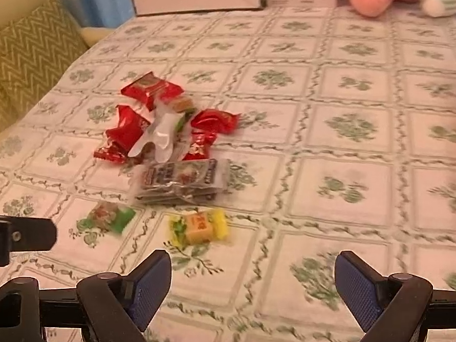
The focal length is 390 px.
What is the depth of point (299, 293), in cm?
24.5
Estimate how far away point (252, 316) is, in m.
0.24
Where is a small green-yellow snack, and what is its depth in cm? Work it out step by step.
Position in the image: (200, 227)
Edges: (170, 233), (227, 223)
Apparent span = √((227 − 170)² + (233 − 223)²) = 58 px
Real span ≈ 4.4 cm
Depth = focal length × real span ÷ apparent span = 390 × 4.4 ÷ 58 = 29.6 cm
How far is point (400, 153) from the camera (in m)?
0.33
